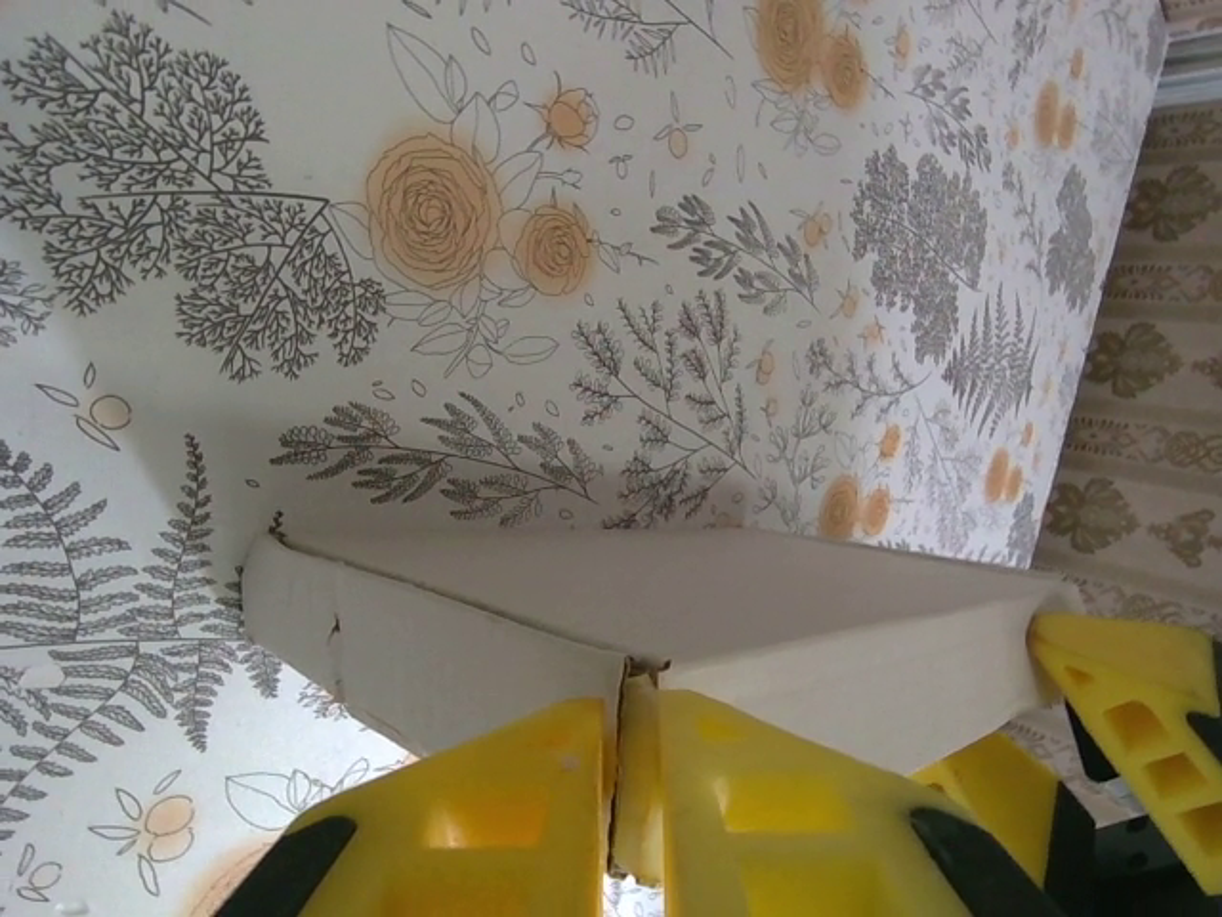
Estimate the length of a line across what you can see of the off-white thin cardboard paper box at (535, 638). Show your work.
Physical span: about 19.2 cm
Opposite edges: (247, 626), (1029, 660)
Span in pixels = sqrt((1029 - 247)^2 + (660 - 626)^2) = 783 px
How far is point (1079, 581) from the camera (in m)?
0.643
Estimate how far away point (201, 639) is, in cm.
17.7
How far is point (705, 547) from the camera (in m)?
0.225
